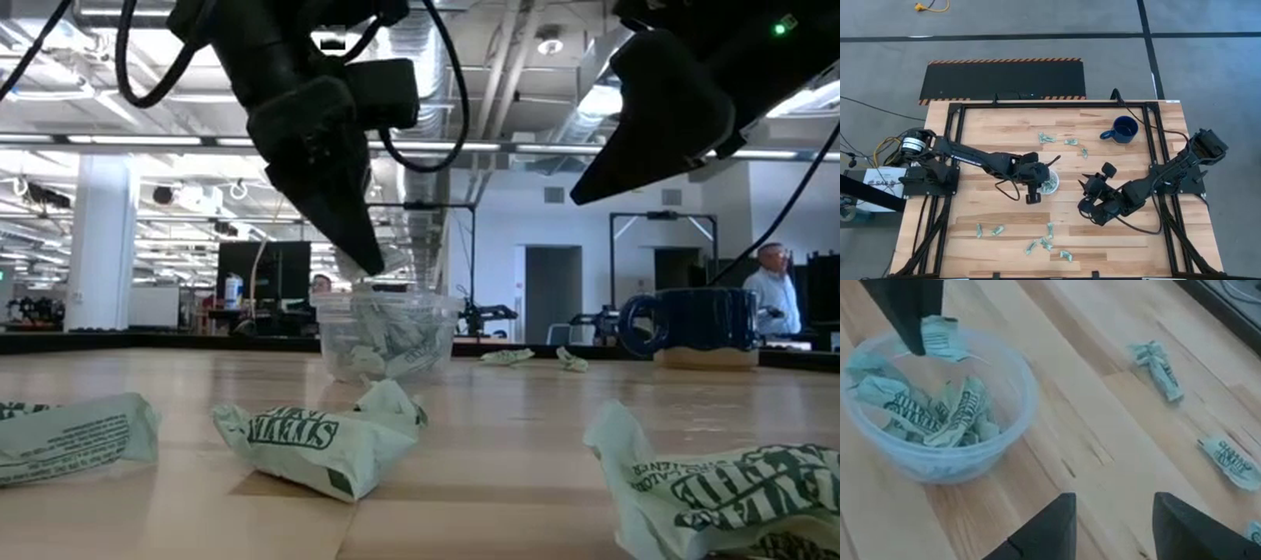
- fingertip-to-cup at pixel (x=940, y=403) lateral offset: Left by 4 inches.
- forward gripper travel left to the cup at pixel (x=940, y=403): 5 inches.
